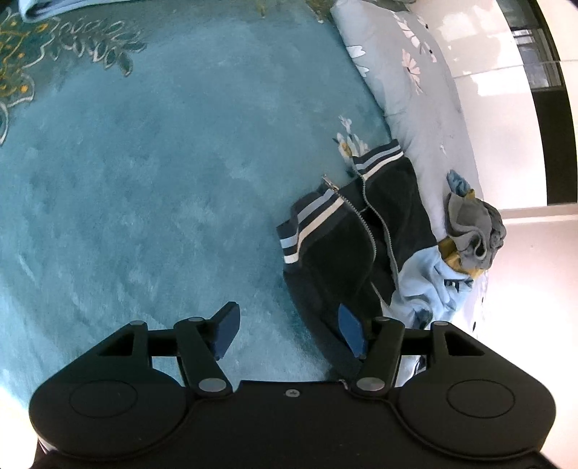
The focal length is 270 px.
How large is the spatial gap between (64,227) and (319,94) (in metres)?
0.36

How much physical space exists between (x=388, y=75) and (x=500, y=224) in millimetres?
491

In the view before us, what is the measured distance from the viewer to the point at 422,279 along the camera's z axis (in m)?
0.48

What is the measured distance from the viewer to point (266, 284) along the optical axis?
0.27 metres

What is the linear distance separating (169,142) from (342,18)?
0.41 metres

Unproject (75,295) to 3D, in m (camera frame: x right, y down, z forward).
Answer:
(-0.154, 0.039, 0.143)

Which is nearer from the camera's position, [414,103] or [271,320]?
[271,320]

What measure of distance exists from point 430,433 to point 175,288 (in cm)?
20.4

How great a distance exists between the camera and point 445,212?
56.4 cm

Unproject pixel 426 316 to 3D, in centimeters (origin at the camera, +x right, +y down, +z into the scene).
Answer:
(27.4, 15.5, 49.3)

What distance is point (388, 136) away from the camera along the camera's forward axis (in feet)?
1.62

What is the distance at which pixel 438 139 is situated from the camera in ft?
1.94

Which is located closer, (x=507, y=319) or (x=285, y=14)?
(x=285, y=14)

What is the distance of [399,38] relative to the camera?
504 mm

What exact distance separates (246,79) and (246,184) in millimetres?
127

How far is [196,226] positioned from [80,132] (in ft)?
0.43

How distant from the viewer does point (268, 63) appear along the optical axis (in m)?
0.29

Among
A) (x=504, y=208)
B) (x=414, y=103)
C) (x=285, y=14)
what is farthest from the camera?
(x=504, y=208)

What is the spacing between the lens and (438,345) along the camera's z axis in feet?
0.24

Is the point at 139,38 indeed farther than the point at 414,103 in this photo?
No

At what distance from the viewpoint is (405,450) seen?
38mm

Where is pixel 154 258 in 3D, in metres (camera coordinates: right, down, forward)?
(-0.108, 0.014, 0.192)

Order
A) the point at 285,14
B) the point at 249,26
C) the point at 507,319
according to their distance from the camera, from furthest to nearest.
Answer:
1. the point at 507,319
2. the point at 285,14
3. the point at 249,26
